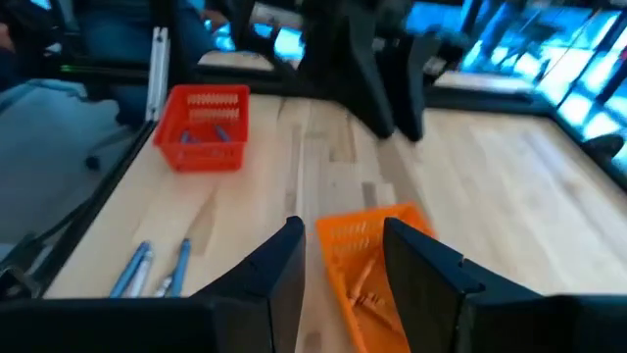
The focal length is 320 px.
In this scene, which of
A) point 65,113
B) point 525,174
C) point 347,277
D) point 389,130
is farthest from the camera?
point 65,113

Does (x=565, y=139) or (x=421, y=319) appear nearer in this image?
(x=421, y=319)

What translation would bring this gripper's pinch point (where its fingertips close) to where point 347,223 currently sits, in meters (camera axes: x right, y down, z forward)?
(0.018, 0.029, 0.217)

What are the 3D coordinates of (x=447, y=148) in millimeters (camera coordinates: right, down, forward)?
(212, -46, 527)

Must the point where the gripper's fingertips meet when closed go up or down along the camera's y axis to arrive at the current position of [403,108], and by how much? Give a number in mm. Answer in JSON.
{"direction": "up", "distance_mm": 64}

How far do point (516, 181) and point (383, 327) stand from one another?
33.0cm

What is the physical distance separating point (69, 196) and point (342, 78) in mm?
1674

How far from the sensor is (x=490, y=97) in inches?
25.75

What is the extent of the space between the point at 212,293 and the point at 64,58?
2.381ft

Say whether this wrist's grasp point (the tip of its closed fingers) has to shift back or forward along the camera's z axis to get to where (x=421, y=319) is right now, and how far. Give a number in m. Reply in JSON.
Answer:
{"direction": "back", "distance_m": 0.033}

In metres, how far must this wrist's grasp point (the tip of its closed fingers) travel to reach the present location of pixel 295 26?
0.144

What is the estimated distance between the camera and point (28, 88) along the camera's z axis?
6.699 feet

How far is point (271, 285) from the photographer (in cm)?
6.1

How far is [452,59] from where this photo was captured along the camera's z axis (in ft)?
0.854

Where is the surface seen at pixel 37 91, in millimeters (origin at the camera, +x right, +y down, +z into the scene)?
(-1819, -546, 2024)

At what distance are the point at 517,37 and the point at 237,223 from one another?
3496 millimetres

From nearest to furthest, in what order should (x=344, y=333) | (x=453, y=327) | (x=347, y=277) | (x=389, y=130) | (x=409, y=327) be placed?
(x=453, y=327) < (x=409, y=327) < (x=389, y=130) < (x=344, y=333) < (x=347, y=277)

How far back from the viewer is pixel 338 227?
0.326m

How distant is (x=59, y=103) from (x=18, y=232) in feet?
3.478

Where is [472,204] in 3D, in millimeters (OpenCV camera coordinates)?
(211, 39, 435)

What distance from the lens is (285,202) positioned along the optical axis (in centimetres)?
40.6

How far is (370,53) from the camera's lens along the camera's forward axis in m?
0.195

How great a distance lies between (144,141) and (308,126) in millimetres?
251

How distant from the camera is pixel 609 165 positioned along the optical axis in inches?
20.27

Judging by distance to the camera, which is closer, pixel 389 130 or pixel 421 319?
pixel 421 319

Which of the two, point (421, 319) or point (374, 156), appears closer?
point (421, 319)

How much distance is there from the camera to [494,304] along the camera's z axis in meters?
0.052
